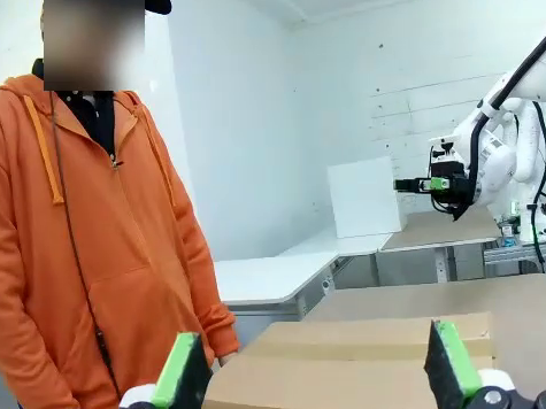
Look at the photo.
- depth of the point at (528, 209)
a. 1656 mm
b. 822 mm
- a
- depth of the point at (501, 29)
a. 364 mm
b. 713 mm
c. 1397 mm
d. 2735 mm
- d
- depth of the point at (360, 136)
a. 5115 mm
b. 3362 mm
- b
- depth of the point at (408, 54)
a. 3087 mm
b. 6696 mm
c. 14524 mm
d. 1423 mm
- a
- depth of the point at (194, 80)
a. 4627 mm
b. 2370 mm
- b
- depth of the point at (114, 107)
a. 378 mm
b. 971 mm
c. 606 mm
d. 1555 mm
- c
